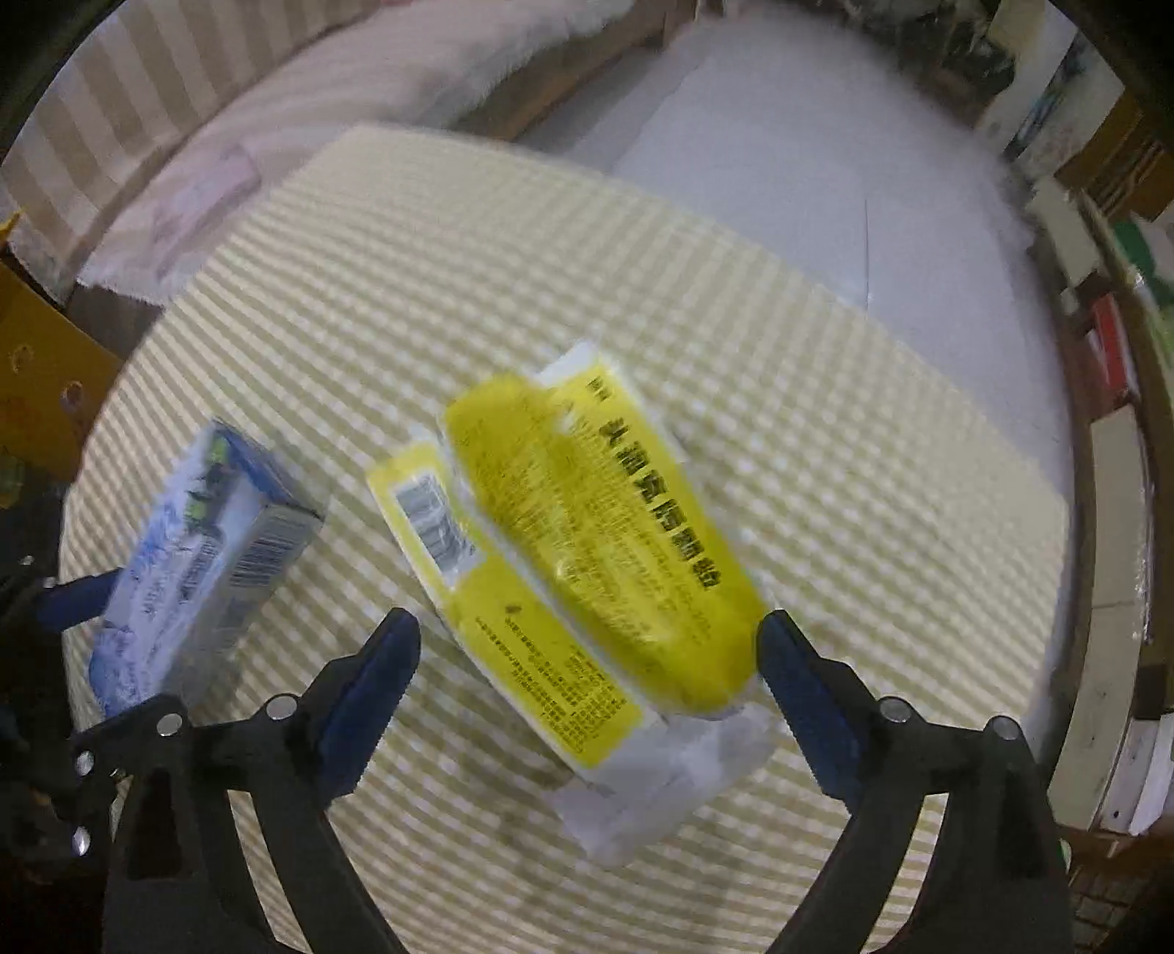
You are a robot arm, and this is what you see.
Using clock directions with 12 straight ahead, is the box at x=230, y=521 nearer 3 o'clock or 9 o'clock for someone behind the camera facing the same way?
9 o'clock.

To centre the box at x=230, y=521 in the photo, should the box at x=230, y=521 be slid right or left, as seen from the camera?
Right.

